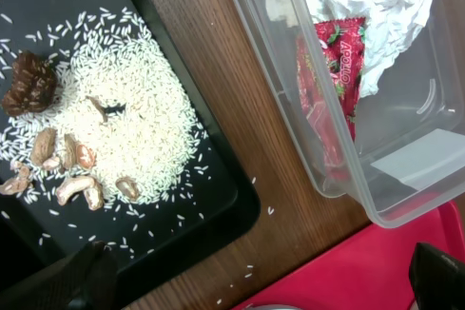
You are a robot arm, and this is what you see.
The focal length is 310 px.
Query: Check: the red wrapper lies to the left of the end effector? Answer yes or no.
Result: no
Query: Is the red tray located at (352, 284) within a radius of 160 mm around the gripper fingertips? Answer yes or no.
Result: no
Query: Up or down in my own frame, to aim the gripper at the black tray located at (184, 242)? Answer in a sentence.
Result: It's down.
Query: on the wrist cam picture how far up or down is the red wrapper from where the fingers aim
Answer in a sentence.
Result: That's 47 mm up, gripper frame.
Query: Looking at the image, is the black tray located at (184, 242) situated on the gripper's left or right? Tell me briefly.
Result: Looks like left.
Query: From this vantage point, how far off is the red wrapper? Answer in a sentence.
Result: The depth is 253 mm.
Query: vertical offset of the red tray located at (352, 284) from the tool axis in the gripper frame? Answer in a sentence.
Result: The gripper should go 217 mm down.
